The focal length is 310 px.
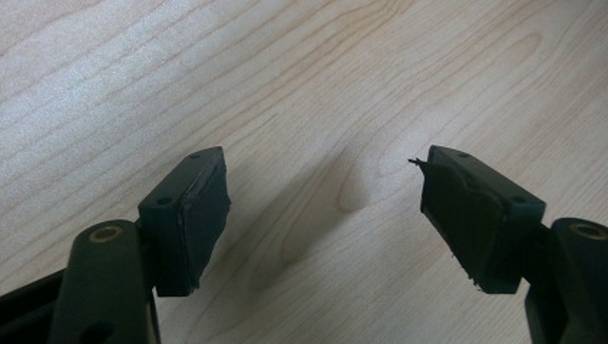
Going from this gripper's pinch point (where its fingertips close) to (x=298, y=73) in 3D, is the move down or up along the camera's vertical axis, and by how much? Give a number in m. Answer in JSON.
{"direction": "up", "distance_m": 0.040}

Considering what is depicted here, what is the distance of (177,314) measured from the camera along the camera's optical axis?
0.111 metres

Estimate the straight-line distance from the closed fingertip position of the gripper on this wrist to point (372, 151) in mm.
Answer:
25

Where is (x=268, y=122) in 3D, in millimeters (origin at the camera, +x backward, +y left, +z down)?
(-117, 13, -19)

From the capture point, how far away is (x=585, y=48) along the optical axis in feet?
0.493

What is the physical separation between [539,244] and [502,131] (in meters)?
0.089

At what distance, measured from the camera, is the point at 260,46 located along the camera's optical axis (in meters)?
0.116

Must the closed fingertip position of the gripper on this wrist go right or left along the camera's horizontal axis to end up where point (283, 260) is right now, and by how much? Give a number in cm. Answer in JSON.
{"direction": "left", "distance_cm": 1.8}

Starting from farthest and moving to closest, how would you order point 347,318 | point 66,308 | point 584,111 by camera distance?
point 584,111 → point 347,318 → point 66,308

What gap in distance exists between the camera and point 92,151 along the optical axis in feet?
0.342

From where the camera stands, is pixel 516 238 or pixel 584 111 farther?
pixel 584 111

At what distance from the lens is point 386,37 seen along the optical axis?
127mm

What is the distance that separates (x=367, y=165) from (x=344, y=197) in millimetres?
16

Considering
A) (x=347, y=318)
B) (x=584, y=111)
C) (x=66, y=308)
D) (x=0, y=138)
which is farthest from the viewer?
(x=584, y=111)

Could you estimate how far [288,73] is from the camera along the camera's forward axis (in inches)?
4.66

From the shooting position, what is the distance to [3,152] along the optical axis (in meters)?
0.099

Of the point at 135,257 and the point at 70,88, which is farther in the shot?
the point at 70,88

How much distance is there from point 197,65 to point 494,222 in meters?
0.104

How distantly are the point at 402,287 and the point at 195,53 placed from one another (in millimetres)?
122

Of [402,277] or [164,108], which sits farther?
[402,277]

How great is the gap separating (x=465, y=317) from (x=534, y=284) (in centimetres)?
8.2

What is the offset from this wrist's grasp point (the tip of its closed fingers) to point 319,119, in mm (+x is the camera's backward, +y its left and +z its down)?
(-10, 4, -22)

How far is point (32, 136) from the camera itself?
0.100m

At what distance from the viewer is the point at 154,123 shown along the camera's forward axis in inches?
4.26

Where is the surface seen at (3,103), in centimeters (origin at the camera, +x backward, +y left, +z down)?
(-9.8, 9.6, -2.2)

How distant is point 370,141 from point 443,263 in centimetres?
6.2

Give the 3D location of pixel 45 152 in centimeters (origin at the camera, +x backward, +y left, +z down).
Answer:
(-10.1, 8.5, -0.6)
